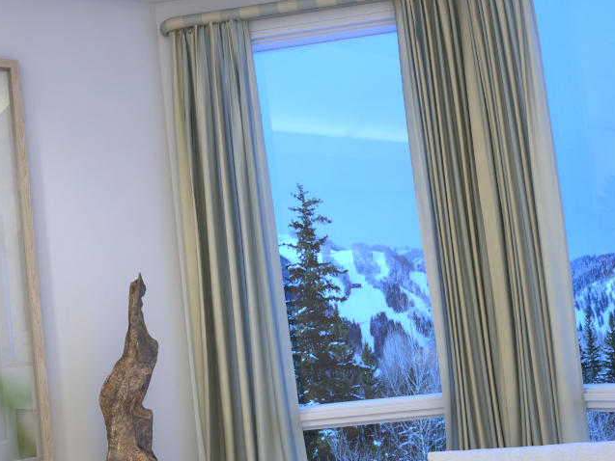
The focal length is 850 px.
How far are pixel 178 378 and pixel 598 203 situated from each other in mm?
1699

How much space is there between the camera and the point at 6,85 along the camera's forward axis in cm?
314

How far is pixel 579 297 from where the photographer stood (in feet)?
9.85

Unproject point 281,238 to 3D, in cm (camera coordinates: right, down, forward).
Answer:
(-10, 3, 345)

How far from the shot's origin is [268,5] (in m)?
3.39

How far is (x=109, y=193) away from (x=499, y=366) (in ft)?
5.28

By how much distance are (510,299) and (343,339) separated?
679mm

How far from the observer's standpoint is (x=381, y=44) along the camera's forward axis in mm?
3469

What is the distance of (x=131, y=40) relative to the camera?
3.46 metres

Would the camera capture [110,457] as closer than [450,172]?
Yes

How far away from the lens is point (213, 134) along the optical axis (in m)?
3.40

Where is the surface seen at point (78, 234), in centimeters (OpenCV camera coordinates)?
(-85, 2, 320)

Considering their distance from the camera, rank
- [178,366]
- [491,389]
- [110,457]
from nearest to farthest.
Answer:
1. [110,457]
2. [491,389]
3. [178,366]

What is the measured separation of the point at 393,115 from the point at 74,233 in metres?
1.31

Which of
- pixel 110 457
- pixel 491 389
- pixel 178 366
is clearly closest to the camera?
pixel 110 457

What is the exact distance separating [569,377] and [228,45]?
181 cm

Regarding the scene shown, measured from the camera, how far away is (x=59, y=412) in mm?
3047

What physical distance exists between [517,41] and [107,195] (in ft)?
5.30

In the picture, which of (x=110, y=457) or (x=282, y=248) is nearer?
(x=110, y=457)

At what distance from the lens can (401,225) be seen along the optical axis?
3.38 metres

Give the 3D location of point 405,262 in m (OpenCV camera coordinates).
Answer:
(0.39, 0.13, 3.36)

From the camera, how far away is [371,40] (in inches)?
137
